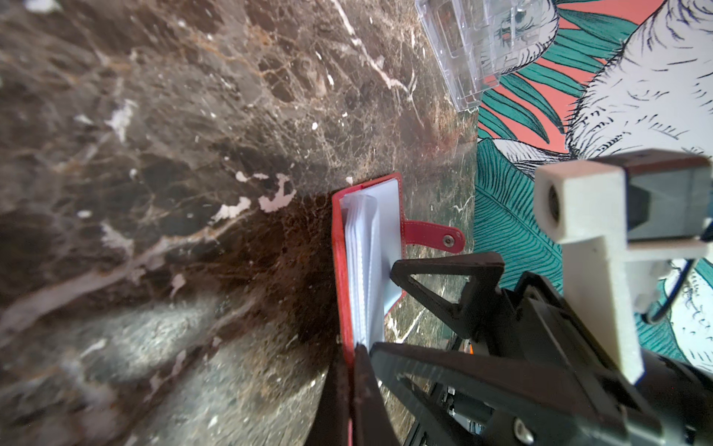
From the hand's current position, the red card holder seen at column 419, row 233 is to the right.
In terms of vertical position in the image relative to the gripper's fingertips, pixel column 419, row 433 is further down.
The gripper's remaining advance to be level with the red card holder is 5 inches.
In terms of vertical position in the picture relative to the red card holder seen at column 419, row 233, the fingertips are further down.
